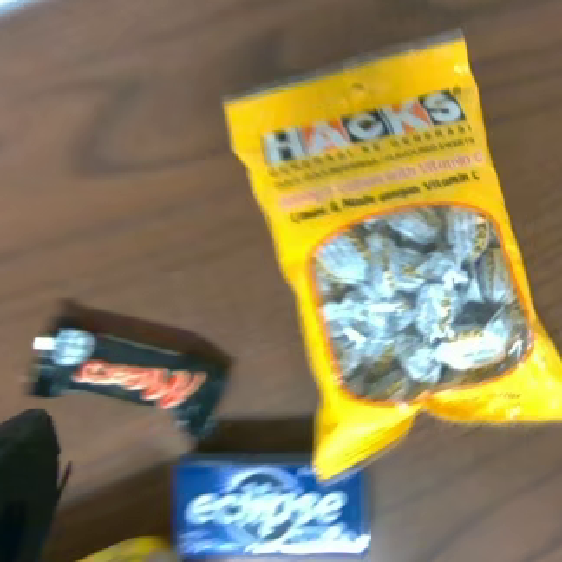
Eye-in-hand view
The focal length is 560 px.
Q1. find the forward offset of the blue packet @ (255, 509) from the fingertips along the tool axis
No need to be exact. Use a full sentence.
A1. The axial distance from the jaws to the blue packet @ (255, 509) is 9 cm.

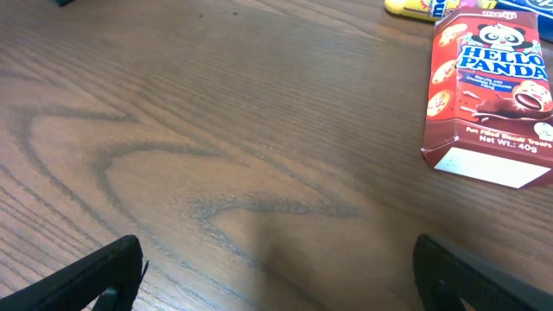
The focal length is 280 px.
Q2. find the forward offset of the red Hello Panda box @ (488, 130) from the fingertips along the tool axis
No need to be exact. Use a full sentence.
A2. The axial distance from the jaws to the red Hello Panda box @ (488, 130) is 9 cm.

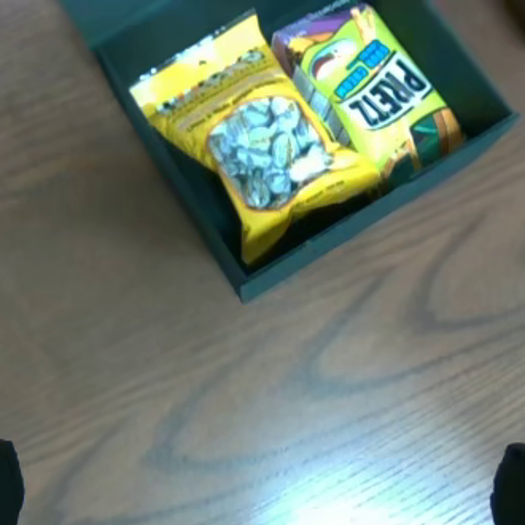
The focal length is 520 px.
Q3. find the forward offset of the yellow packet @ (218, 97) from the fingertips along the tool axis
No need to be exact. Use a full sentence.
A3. The axial distance from the jaws to the yellow packet @ (218, 97) is 31 cm.

